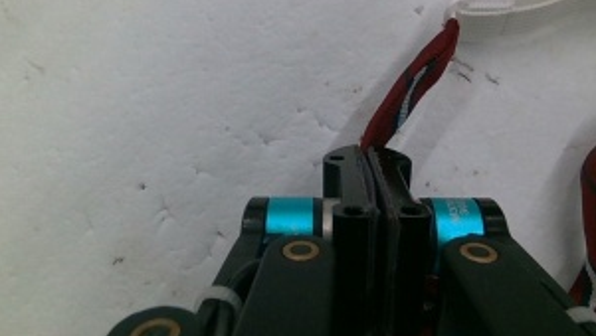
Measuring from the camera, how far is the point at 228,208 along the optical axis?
11.8 centimetres

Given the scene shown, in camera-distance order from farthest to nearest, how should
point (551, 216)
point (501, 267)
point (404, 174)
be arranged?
1. point (551, 216)
2. point (404, 174)
3. point (501, 267)

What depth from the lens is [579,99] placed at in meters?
0.12

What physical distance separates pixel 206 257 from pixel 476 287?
0.07 meters

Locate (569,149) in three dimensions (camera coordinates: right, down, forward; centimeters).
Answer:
(7.7, -0.5, 11.7)

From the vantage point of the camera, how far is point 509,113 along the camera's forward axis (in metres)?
0.12

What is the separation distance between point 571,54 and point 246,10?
9.6 centimetres

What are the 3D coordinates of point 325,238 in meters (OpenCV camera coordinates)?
(0.005, 0.013, 0.079)

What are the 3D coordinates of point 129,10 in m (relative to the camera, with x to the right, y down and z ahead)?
(-0.049, -0.046, 0.126)

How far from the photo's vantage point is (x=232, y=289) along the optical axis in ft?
0.23

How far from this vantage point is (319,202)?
3.26 inches

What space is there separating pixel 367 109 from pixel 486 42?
1.61 inches

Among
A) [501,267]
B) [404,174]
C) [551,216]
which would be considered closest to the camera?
[501,267]

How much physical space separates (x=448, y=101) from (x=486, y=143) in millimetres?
16

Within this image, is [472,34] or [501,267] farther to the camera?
[472,34]

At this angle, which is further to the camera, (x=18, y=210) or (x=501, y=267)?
(x=18, y=210)

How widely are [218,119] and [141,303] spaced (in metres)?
0.05

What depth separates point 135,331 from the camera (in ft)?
0.19

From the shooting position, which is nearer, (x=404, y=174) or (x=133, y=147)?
(x=404, y=174)

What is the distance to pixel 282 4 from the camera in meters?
0.12

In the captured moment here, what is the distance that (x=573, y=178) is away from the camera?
11.6 centimetres

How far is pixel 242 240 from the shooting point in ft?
0.27

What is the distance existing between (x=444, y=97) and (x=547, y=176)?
36 millimetres
